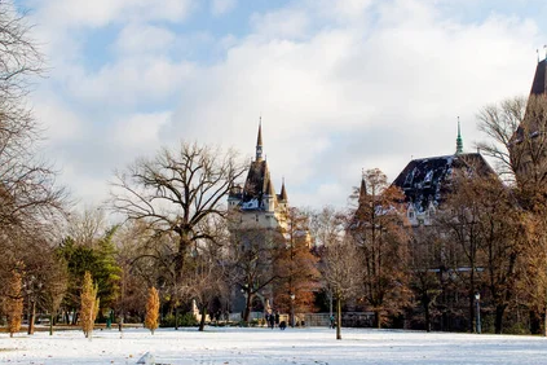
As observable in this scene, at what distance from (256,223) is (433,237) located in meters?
23.4

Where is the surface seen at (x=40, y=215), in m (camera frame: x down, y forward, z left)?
(0.61, 11.90, 4.27)

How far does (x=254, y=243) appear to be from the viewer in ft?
180

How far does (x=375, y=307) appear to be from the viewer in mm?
46255

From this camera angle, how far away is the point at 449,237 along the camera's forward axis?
49.9m

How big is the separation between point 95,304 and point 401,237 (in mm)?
22641

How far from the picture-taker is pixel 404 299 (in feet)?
149

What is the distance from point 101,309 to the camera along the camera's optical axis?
57.0m

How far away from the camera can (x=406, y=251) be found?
48.5 m

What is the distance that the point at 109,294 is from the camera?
53080mm

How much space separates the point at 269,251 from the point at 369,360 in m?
36.2

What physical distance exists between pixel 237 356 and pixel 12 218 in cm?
1083

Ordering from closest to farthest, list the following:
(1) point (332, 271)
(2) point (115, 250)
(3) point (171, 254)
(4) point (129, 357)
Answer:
(4) point (129, 357), (1) point (332, 271), (3) point (171, 254), (2) point (115, 250)

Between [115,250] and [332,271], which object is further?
[115,250]

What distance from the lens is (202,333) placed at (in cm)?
3826

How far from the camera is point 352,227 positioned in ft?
158

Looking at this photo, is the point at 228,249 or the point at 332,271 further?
the point at 228,249

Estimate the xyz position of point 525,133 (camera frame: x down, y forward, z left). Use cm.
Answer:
(-297, 3943, -1550)

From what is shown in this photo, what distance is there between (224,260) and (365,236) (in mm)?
12787

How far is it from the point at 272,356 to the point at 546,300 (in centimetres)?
2200

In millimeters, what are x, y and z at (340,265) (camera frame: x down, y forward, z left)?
(5146, 39598, -4147)

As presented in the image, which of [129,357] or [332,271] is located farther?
[332,271]

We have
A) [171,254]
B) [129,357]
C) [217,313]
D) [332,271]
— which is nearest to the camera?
[129,357]
